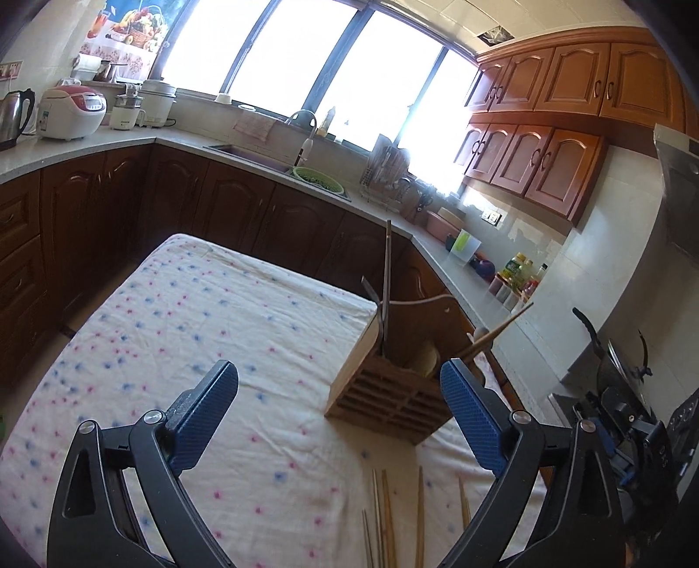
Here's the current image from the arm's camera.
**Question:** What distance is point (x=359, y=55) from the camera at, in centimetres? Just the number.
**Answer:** 139

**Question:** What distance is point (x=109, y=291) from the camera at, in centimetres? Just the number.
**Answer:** 107

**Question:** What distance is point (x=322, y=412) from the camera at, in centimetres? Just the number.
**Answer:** 31

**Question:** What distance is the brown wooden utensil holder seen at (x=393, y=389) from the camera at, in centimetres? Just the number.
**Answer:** 27

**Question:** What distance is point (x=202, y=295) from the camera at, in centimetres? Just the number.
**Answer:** 38

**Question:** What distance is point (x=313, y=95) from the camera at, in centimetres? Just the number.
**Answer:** 153

